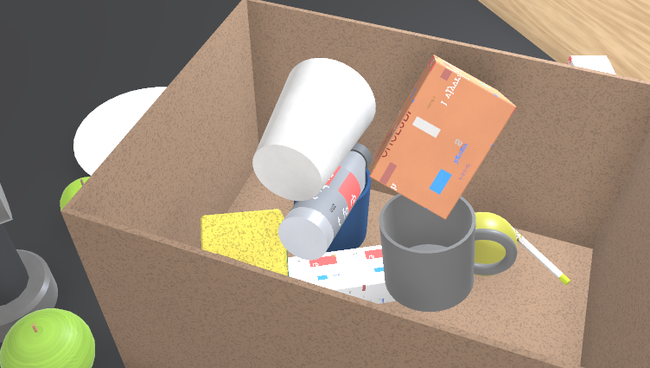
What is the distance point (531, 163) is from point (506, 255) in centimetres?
12.4

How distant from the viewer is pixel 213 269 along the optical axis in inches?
17.42

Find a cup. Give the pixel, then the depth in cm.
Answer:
(313, 127), 55.8 cm

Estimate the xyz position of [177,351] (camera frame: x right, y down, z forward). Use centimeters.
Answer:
(-12.2, 13.9, 55.3)

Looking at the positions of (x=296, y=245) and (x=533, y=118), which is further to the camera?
(x=533, y=118)

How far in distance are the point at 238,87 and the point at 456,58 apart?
224 millimetres

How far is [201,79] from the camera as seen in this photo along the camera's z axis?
60.4 cm

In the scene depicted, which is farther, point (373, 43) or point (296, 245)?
point (373, 43)

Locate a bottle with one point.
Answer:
(325, 208)

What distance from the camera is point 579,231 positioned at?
70.8 centimetres

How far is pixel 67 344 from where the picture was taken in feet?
1.86

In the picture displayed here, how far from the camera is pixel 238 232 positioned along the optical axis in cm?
60.2

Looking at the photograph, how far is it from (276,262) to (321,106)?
5.68 inches

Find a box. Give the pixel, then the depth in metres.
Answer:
[441,137], 0.503 metres

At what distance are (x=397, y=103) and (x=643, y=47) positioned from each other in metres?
0.37

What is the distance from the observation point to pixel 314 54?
0.67 m

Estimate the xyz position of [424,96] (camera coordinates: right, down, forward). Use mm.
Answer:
(75, -65, 498)

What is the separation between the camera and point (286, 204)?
759 millimetres

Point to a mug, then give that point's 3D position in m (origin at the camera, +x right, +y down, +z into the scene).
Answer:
[438,268], at (0.097, 0.072, 0.569)

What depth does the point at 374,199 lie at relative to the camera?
0.77m
